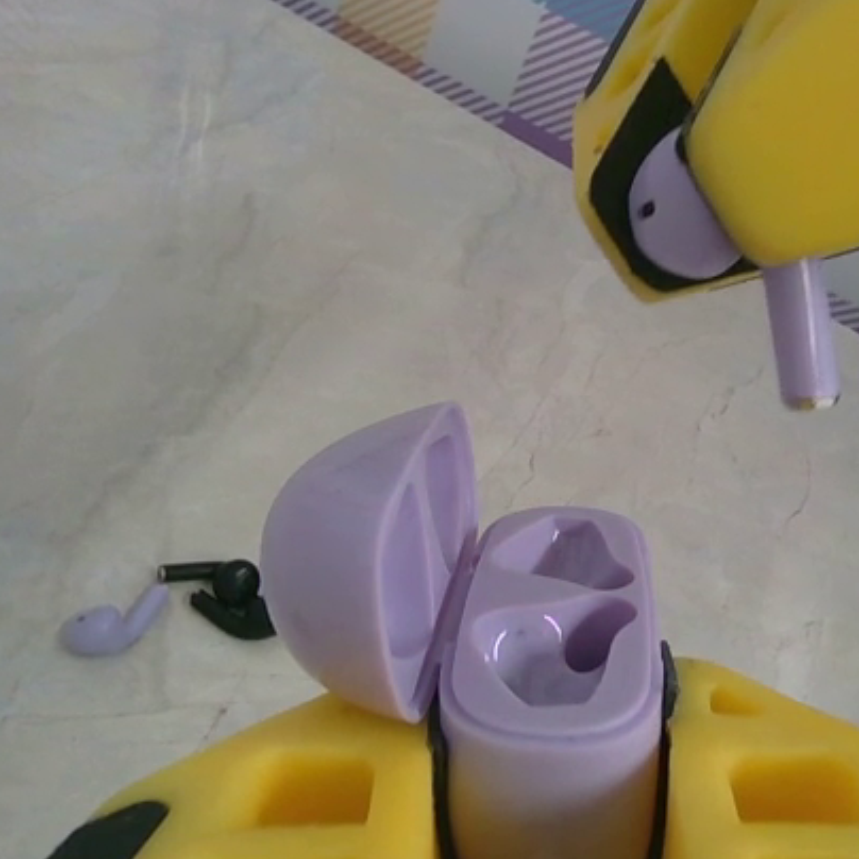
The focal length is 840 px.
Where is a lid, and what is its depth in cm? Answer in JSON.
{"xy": [368, 539], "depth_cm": 6.8}
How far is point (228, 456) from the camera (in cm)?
32.8
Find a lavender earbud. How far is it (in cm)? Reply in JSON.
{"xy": [98, 630], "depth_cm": 25.4}
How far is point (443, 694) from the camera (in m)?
0.072
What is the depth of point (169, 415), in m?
0.332
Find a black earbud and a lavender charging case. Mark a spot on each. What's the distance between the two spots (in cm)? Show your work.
Black earbud: at (234, 607), depth ≈ 27.8 cm
Lavender charging case: at (524, 619), depth ≈ 8.2 cm
Offset in the image plane ≈ 11.2 cm
Depth offset = 27.8 - 8.2 = 19.6 cm
Total distance = √(offset in the image plane² + depth offset²) = √(11.2² + 19.6²) = 22.6 cm
